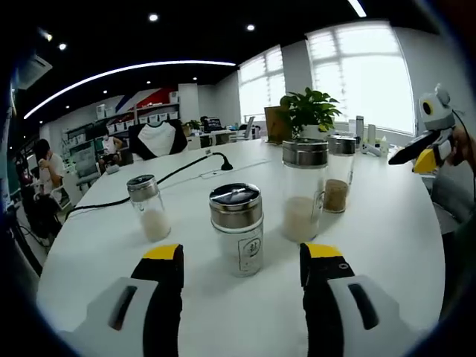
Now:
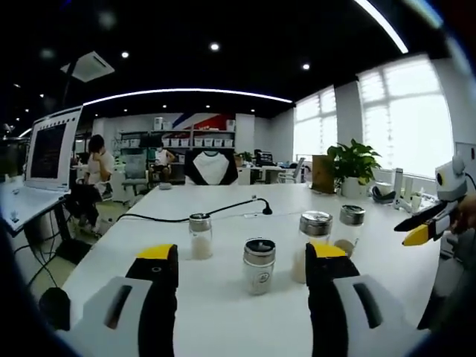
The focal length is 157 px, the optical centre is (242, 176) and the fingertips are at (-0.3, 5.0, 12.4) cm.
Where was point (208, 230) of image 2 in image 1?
[154, 196]
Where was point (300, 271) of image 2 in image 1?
[298, 225]
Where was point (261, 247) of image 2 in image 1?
[237, 196]
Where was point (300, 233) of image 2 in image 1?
[285, 168]
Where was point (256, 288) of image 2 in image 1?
[244, 265]
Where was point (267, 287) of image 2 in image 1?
[260, 260]
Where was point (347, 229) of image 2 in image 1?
[340, 161]
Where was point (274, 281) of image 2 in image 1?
[265, 248]
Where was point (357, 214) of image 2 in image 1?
[347, 140]
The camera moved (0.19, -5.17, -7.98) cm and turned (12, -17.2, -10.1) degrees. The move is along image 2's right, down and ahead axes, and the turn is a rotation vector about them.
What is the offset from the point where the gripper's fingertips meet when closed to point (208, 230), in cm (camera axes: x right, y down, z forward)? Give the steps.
Same point in image 1: (154, 196)
Lens distortion: too large to triangulate
Depth by eye ≈ 27.9 cm
Right of the camera ≈ -6.6 cm
Down from the camera ≈ 10.1 cm
Offset = (right, down, depth) - fingertips = (-6.6, 10.1, 27.9) - (-0.3, 5.0, 12.4) = (-6.3, 5.1, 15.5) cm
Between the fingers? no
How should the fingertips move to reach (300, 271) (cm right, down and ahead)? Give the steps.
Same point in image 1: (298, 225)
Lens distortion: too large to triangulate
Depth by eye ≈ 21.1 cm
Right of the camera ≈ 9.4 cm
Down from the camera ≈ 15.7 cm
Offset = (right, down, depth) - fingertips = (9.4, 15.7, 21.1) - (-0.3, 5.0, 12.4) = (9.7, 10.7, 8.7) cm
Between the fingers? no
